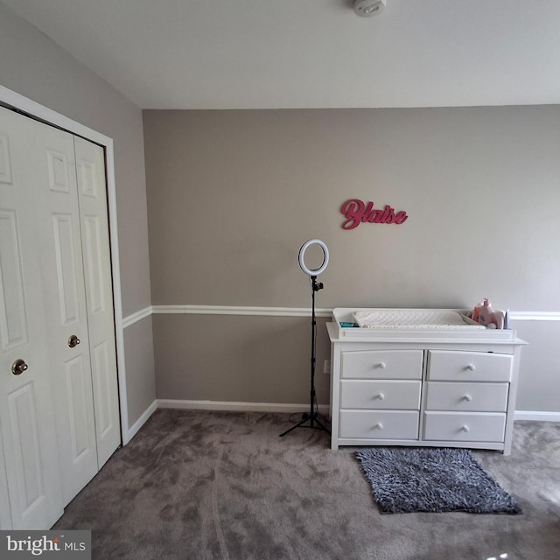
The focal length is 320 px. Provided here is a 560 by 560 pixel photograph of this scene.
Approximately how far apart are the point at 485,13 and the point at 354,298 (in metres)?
1.87

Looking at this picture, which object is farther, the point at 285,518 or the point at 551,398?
the point at 551,398

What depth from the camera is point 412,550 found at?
1556 mm

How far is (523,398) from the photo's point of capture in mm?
2688

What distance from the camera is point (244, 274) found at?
2.68m

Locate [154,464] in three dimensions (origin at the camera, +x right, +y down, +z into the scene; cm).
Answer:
(-85, 124, 213)

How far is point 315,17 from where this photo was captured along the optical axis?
1435 mm

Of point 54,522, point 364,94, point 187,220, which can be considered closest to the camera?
point 54,522

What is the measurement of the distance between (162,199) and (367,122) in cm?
177

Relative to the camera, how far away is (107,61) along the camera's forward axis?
1823 millimetres

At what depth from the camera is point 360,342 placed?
2215 mm

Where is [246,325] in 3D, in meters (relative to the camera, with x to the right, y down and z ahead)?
(-0.29, 0.40, 2.73)

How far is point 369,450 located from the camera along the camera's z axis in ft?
7.45

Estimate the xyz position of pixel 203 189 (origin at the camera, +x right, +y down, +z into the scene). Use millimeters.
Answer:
(-633, -748, 2611)

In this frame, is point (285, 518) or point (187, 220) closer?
point (285, 518)

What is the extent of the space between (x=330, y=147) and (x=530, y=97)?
1.46 metres

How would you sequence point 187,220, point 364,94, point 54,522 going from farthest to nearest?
point 187,220 > point 364,94 > point 54,522

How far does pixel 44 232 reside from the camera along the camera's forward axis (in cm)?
158

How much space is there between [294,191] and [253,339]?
4.28 ft

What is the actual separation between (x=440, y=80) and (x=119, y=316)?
2.66 m

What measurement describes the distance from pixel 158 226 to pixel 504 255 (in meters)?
2.85

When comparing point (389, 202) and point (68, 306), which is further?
point (389, 202)

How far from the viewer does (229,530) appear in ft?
5.41
